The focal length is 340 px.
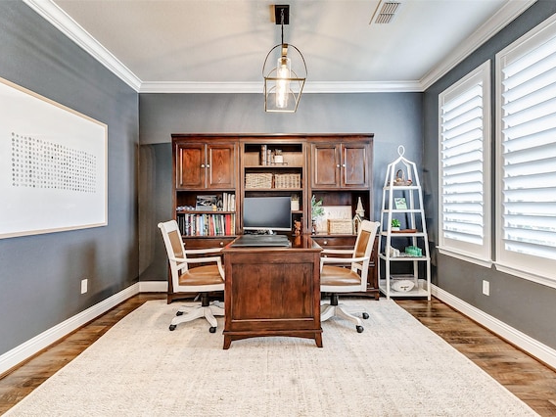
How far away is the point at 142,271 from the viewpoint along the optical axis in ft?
14.5

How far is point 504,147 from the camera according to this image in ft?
8.74

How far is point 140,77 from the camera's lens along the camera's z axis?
4.17 m

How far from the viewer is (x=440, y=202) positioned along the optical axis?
3.82 meters

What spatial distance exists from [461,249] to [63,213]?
3.72 m

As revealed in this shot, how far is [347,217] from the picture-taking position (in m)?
4.38

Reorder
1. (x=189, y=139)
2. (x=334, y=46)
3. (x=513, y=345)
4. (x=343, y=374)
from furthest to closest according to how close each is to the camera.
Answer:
(x=189, y=139) → (x=334, y=46) → (x=513, y=345) → (x=343, y=374)

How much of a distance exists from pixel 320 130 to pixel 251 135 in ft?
3.22

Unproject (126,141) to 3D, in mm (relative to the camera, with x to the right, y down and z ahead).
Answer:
(-1813, -806, 4109)

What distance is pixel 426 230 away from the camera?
4160 mm

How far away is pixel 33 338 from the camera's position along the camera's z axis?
101 inches

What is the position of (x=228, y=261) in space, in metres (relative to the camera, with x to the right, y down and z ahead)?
(-0.37, 0.41, 2.57)

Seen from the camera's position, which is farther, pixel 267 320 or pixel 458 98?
pixel 458 98

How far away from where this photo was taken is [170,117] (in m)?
4.42

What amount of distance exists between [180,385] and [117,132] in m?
2.92

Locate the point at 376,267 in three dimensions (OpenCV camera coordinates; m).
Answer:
(1.16, 0.70, 3.92)

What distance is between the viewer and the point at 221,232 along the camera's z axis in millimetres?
4107

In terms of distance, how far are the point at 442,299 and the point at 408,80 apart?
8.89ft

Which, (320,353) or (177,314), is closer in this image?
(320,353)

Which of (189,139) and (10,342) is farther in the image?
(189,139)

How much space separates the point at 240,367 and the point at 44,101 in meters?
2.47

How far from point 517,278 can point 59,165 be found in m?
3.78

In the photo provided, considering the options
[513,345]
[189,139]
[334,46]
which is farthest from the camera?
[189,139]
